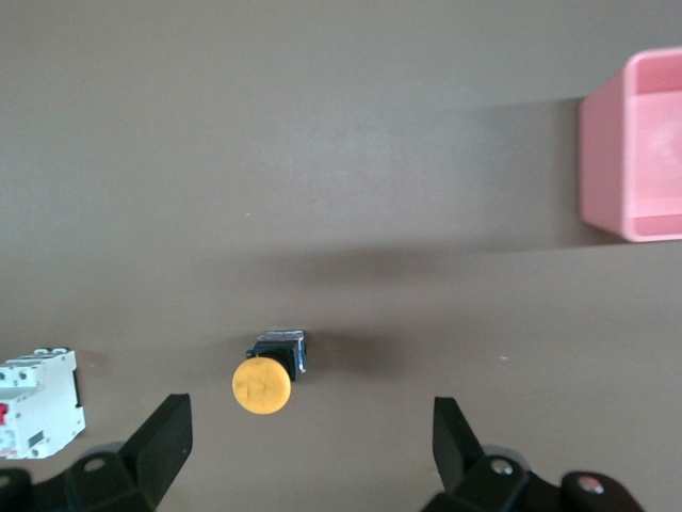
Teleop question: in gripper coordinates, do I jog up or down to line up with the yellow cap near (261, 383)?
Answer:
down
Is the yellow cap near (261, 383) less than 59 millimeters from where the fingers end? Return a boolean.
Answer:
false
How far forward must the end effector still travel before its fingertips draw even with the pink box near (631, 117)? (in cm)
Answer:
around 8.9 centimeters
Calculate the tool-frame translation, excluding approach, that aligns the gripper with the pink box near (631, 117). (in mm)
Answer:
right by 180 millimeters, then up by 132 millimeters
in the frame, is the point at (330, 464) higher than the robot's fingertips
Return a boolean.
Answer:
false
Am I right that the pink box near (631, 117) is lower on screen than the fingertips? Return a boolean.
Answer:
false
